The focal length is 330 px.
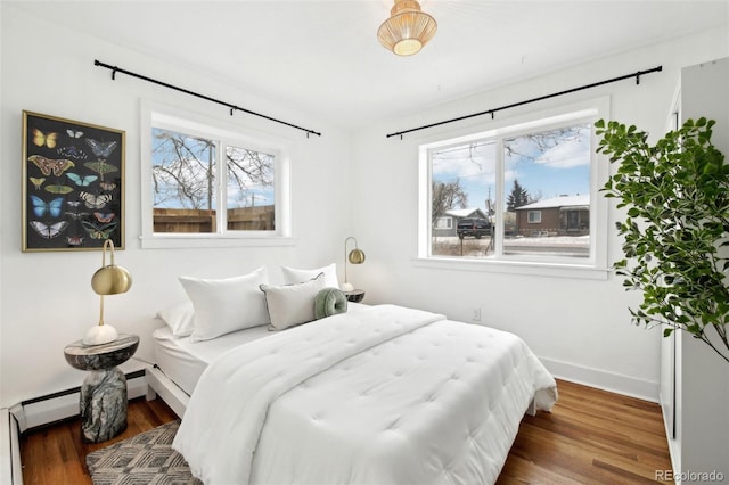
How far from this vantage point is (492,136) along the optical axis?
126 inches

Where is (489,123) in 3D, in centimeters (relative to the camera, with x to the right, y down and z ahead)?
(115, -110, 307)

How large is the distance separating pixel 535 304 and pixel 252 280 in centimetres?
236

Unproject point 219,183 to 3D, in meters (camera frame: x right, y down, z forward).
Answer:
(-1.36, -0.55, 3.11)

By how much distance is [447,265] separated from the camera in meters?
3.37

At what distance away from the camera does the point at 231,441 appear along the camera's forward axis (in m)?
1.35

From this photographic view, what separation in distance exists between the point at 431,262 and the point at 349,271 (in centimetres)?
116

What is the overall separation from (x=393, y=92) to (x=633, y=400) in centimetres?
313

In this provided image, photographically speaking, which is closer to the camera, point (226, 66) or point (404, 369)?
point (404, 369)

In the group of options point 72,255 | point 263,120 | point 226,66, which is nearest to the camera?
point 72,255

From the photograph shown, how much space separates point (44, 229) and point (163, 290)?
32.2 inches

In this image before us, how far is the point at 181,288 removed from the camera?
8.87 feet

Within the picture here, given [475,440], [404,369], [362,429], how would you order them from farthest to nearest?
[404,369] → [475,440] → [362,429]

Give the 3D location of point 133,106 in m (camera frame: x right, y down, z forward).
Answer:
(-1.71, -1.01, 2.46)

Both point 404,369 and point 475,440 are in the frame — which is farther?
point 404,369

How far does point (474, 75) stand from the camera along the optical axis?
2799 mm

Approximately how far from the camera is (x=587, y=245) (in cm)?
273

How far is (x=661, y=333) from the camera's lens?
2303 millimetres

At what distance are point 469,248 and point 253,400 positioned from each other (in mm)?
2616

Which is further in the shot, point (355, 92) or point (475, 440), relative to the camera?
point (355, 92)

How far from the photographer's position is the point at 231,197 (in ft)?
10.5

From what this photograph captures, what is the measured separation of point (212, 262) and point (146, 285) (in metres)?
0.53

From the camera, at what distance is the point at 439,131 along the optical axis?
11.2 ft
